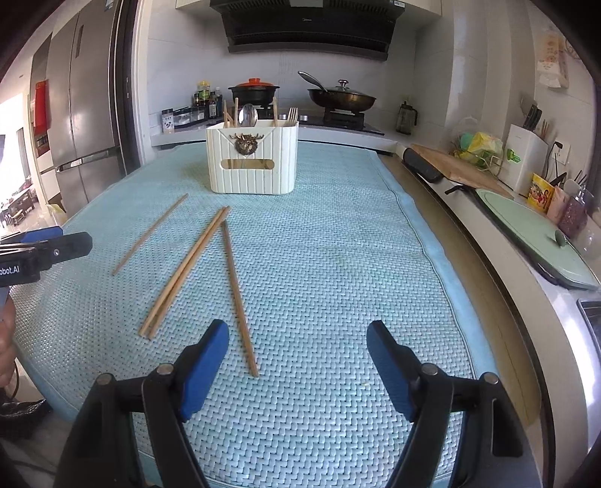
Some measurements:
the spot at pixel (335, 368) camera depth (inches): 6.7
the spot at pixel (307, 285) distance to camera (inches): 9.5
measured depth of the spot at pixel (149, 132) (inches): 29.3
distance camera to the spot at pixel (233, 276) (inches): 9.4
